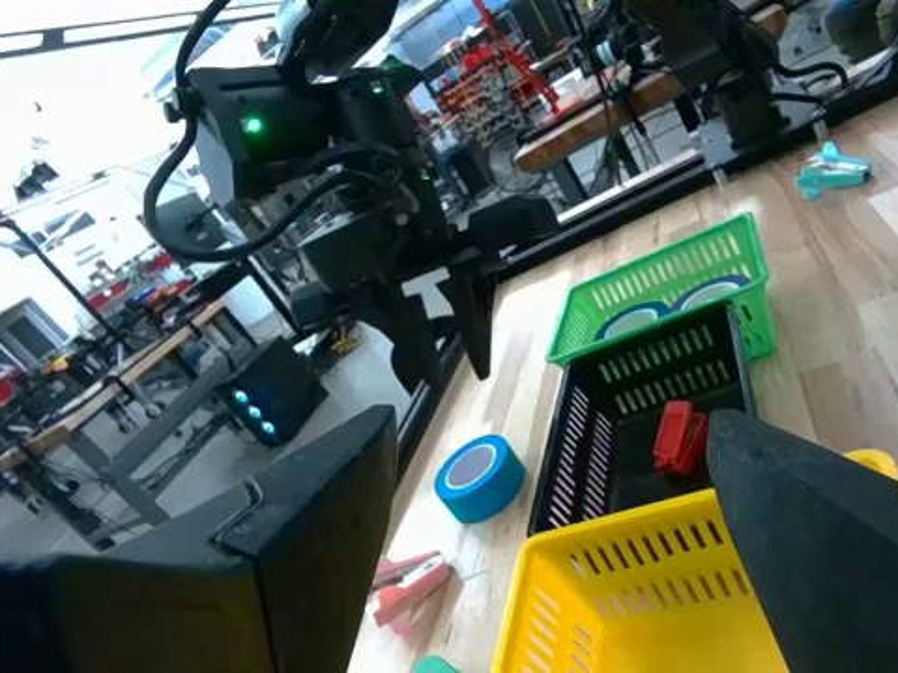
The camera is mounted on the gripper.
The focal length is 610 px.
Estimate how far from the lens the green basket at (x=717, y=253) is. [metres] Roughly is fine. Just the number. 0.45
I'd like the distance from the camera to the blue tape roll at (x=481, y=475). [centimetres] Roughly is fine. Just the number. 41
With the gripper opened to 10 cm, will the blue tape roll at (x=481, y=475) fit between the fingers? Yes.
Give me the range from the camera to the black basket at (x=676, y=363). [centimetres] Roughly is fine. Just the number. 38
